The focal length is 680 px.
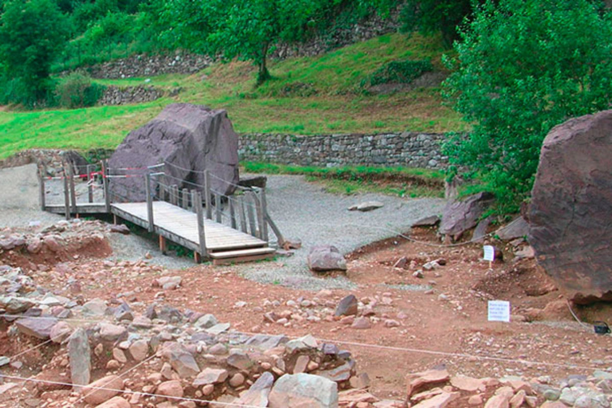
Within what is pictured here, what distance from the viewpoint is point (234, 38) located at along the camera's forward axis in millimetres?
25141

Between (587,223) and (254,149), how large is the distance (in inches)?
617

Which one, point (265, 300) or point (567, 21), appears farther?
point (567, 21)

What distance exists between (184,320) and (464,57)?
27.0ft

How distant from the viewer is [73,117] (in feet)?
94.4

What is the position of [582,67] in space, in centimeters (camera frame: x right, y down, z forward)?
(478, -236, 1184)

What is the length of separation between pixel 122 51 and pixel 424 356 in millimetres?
38599

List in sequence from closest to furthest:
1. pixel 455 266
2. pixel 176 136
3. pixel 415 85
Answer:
pixel 455 266, pixel 176 136, pixel 415 85

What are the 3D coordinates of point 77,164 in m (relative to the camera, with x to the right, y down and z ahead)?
(-6.78, -1.16, 20.34)

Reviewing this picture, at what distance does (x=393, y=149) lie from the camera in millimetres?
20078

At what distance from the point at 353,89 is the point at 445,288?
17.0m

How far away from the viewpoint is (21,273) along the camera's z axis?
9.94 m

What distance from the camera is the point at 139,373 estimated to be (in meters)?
5.70

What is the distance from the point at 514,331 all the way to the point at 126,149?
1205 centimetres

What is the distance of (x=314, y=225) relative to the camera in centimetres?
1499

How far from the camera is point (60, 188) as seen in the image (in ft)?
62.6

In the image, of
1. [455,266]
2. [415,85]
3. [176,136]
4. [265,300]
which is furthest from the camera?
[415,85]

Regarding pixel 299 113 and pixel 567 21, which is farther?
pixel 299 113

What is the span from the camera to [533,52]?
1227cm

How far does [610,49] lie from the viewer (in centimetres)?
1153

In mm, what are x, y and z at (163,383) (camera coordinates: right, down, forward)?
(-1131, 1427, 5453)

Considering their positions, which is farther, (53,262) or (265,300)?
(53,262)

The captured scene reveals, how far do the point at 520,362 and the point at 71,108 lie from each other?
32.6m
